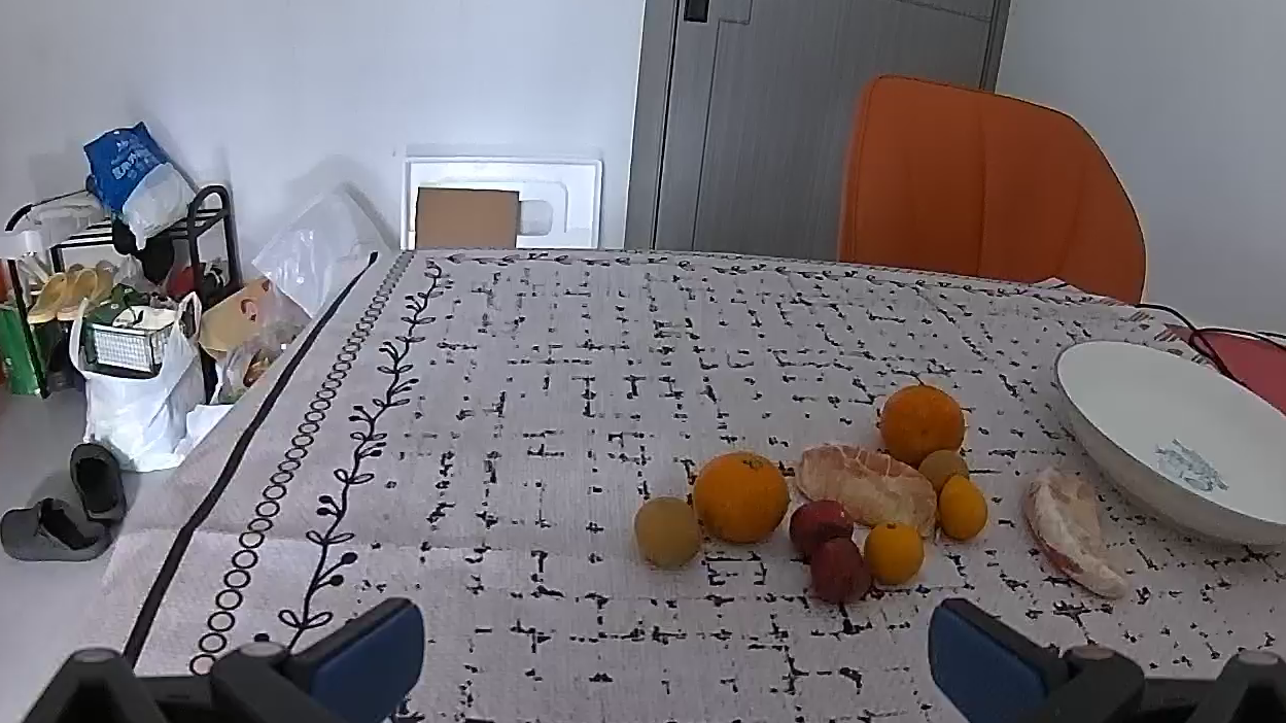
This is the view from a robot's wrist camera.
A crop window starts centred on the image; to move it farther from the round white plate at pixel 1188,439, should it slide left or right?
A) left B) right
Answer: A
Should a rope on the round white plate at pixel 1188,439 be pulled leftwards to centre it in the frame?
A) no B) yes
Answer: B
